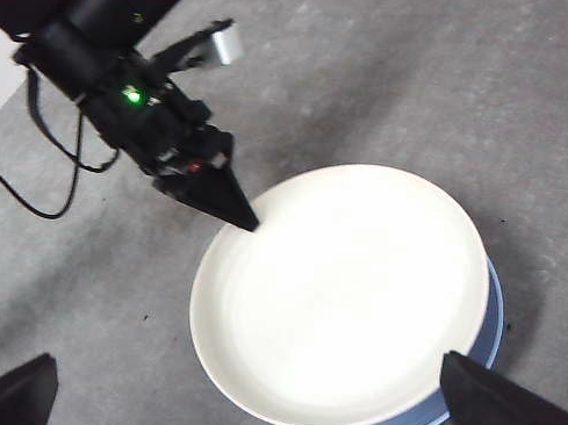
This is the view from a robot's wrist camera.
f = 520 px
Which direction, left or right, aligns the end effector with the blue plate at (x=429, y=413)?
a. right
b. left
a
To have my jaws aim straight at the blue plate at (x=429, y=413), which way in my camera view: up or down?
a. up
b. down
b
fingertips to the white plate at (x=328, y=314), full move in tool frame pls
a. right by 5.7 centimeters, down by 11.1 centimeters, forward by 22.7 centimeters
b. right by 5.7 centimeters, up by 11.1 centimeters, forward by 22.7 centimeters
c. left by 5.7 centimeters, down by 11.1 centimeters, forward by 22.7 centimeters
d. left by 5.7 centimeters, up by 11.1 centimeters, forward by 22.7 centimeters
a
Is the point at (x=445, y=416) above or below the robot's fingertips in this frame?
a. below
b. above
a
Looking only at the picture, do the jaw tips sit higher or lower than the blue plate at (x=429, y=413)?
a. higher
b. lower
a
